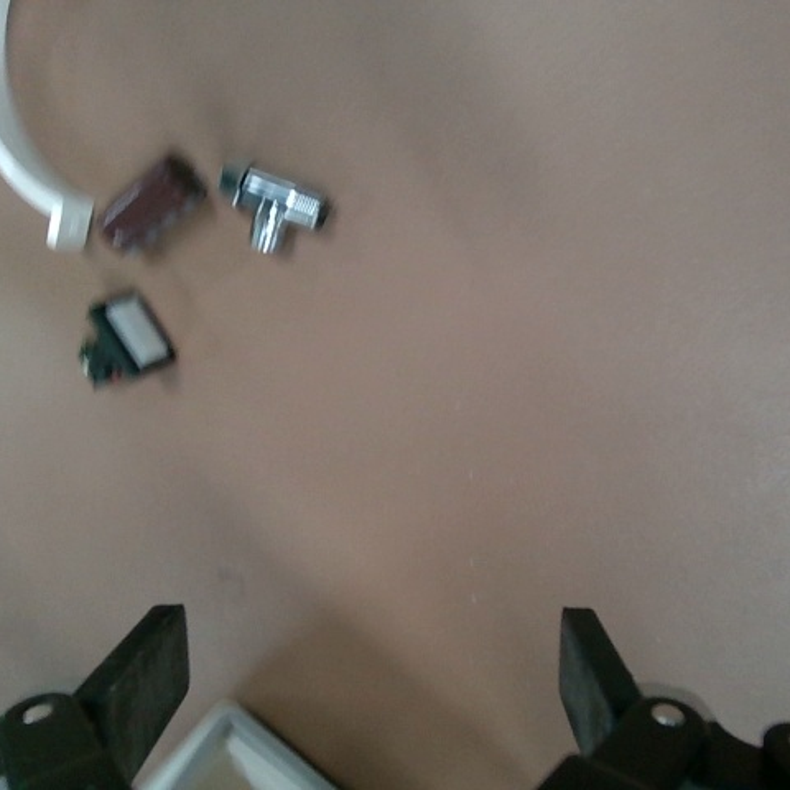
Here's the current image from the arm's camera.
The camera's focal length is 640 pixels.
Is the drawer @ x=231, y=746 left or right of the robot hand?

left

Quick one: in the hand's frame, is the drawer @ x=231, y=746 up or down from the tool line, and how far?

down by 216 mm

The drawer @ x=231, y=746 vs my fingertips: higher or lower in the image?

lower

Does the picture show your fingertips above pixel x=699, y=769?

yes

